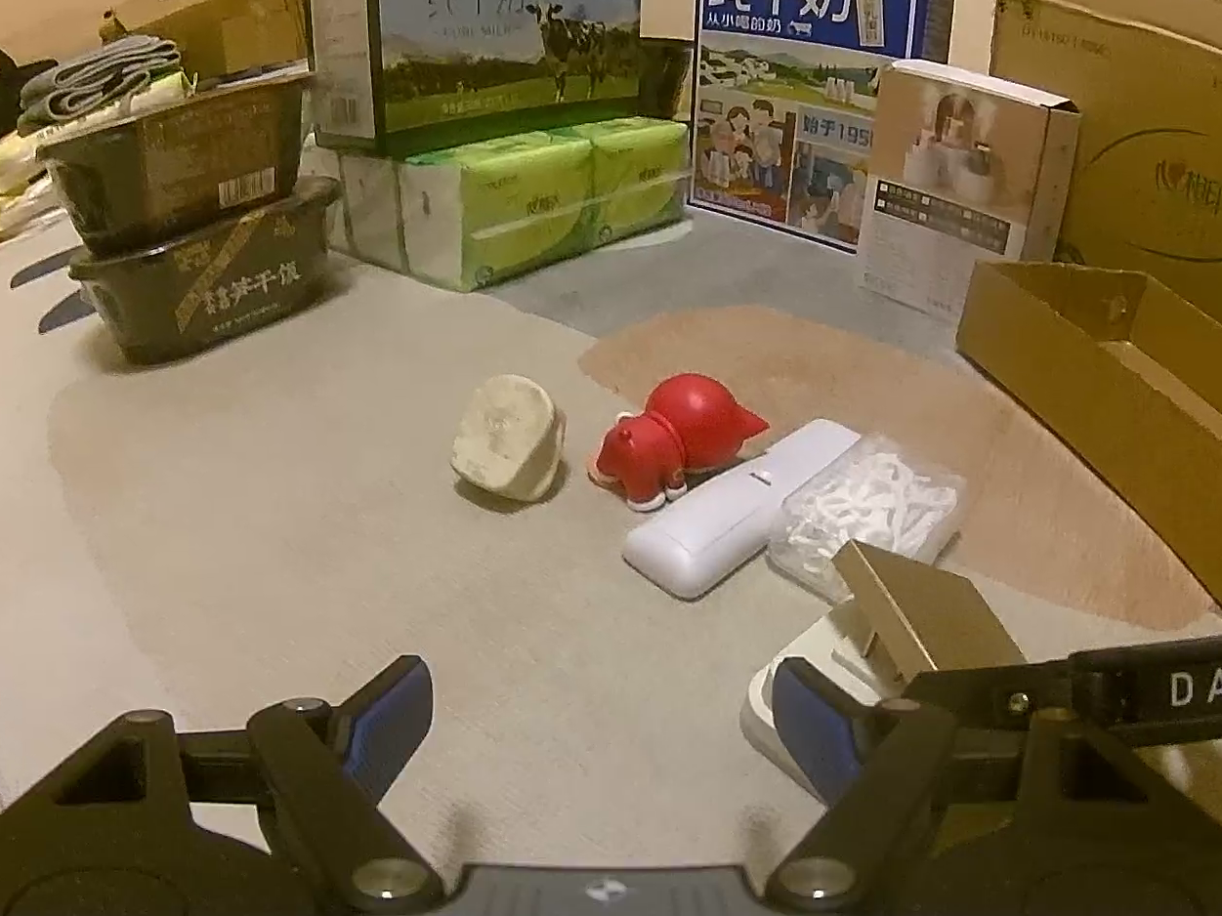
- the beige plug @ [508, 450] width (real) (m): 0.047
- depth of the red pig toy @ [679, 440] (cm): 30.4
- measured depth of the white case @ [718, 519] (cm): 27.8
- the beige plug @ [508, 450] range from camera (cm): 29.7
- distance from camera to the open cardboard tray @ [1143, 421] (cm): 29.6
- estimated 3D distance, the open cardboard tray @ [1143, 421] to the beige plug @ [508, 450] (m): 0.314
